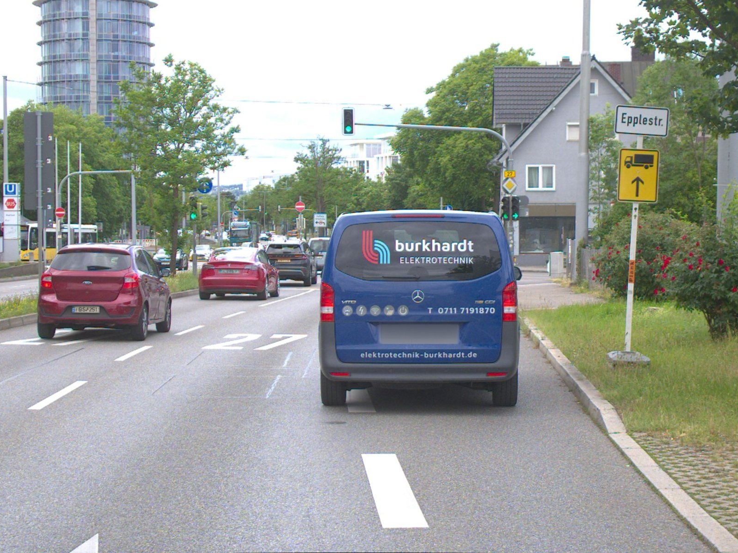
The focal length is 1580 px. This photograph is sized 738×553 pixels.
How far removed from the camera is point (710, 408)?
530 inches

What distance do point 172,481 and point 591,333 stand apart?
1421cm

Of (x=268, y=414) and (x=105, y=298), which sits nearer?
(x=268, y=414)

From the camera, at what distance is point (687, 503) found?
9311mm

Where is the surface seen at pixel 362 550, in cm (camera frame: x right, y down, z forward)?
(-3, 137, 796)

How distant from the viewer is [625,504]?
942 cm

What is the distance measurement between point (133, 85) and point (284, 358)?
30.5 meters

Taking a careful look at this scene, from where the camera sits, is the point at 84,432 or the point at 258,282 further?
the point at 258,282

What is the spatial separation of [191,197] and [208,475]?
130ft

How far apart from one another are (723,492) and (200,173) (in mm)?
40595

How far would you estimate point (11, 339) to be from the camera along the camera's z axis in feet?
79.0

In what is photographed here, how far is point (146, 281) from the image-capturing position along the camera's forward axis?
2347 centimetres

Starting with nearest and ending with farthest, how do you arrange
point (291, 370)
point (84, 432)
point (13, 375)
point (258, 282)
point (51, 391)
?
point (84, 432) → point (51, 391) → point (13, 375) → point (291, 370) → point (258, 282)

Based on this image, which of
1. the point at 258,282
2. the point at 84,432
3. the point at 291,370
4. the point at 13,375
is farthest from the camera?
the point at 258,282

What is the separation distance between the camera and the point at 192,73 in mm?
51383

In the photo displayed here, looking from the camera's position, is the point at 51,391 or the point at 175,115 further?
the point at 175,115

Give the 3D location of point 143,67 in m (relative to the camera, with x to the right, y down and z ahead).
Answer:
(-7.18, -6.63, 50.20)

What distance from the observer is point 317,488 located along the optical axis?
1018cm

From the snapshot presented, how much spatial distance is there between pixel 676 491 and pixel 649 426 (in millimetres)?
3063

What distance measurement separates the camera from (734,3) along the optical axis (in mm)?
16739

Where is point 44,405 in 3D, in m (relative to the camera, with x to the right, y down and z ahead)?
(-3.07, 1.22, 14.92)

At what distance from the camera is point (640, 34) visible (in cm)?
1859

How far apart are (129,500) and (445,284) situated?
5.00 m
